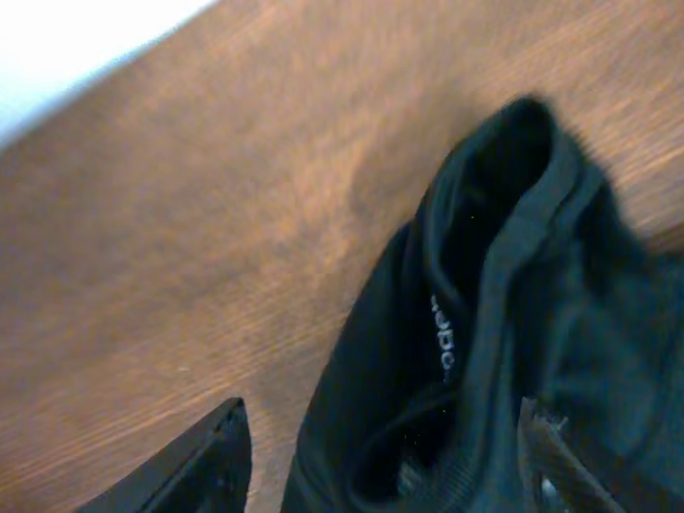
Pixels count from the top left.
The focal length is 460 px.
[request] Find the depth of pixel [299, 175]. (Unit: centimeters) Round it. Return JSON.
[reply] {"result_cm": 19}
[request] Which one's further back, pixel [120, 32] or pixel [525, 100]? Return JSON.
[reply] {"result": "pixel [120, 32]"}
[request] Let me know the depth of pixel [167, 372]. (Unit: centimeters) Round it. Return JSON.
[reply] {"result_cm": 20}
[request] Distance of pixel [77, 250] from the lens in centimeters? Round it. Return JSON.
[reply] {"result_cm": 22}
[request] What's the camera depth reading for pixel [258, 304] in centimeters? Round it. Return JSON.
[reply] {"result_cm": 19}
[request] How much distance separates the camera from pixel [262, 405] in centimeters? Round it. Return JSON.
[reply] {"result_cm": 19}
